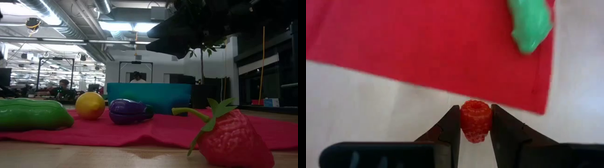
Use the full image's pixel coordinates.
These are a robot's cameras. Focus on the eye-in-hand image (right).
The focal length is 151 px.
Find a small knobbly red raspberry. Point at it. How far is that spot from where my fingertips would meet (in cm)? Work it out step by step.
Where the fingertips would meet: at (470, 112), depth ≈ 11.0 cm
Small knobbly red raspberry: at (475, 120), depth ≈ 8.7 cm
Forward = object depth − fingertip depth = 8.7 − 11.0 = -2.3 cm
Right of the fingertips ≈ 0.1 cm
Down from the fingertips ≈ 0.1 cm
Straight-line distance = √(forward² + right² + down²) = √((-2.3)² + 0.1² + 0.1²) = 2.3 cm
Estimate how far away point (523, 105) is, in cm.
11.6
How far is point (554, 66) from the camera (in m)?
0.123
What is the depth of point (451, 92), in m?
0.118
